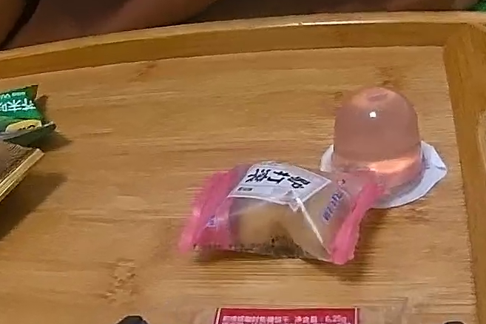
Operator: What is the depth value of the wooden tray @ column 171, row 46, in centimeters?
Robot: Roughly 31 cm from the viewpoint.
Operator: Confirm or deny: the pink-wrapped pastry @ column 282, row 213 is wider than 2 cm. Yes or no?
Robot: Yes.
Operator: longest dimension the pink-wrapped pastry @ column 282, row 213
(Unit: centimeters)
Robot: Roughly 6 cm.
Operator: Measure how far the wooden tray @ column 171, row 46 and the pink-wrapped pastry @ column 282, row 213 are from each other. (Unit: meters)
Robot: About 0.17 m.
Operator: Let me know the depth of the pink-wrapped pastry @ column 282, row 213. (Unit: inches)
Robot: Looks like 7 in.
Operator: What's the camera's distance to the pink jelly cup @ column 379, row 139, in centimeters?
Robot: 21 cm, roughly.
